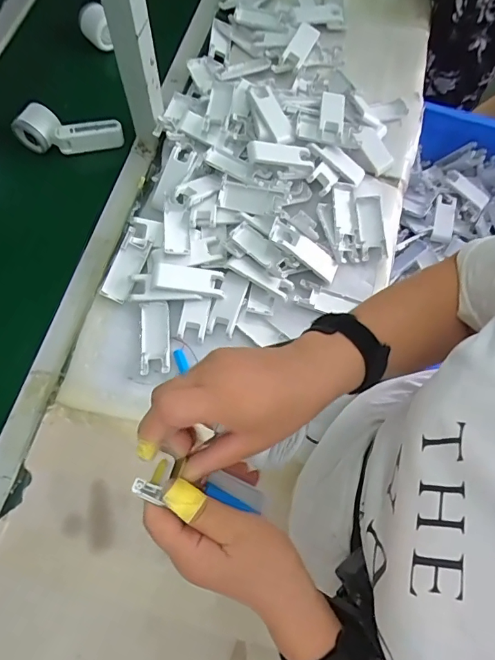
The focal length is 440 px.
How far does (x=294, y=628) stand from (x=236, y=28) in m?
0.868

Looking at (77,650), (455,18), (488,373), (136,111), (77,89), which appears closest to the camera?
(488,373)

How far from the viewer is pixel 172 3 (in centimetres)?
83.4

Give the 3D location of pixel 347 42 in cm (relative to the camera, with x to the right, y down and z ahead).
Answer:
(17.9, -51.5, 79.1)

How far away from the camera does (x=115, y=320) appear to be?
625 millimetres

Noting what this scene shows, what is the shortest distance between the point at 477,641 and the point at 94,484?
482 mm

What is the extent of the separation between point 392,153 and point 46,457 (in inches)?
27.78

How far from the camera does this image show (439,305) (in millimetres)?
364

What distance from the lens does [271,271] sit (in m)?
0.639

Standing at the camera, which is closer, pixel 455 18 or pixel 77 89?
pixel 77 89

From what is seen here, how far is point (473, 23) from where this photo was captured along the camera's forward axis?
0.862 m

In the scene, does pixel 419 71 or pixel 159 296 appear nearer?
pixel 159 296

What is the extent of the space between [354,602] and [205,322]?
408 millimetres

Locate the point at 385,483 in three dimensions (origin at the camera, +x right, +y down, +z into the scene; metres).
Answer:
(0.094, 0.105, 0.302)

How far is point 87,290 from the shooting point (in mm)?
636

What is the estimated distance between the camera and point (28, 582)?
1.709ft

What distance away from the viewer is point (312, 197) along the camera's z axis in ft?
2.297

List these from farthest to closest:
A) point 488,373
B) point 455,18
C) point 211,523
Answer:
point 455,18 → point 211,523 → point 488,373

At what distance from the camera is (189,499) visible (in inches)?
11.28

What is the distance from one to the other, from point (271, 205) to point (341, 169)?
15.1 centimetres

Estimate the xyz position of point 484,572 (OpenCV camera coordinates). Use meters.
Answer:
(0.109, 0.112, 0.203)

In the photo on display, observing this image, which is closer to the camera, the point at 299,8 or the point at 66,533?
the point at 66,533
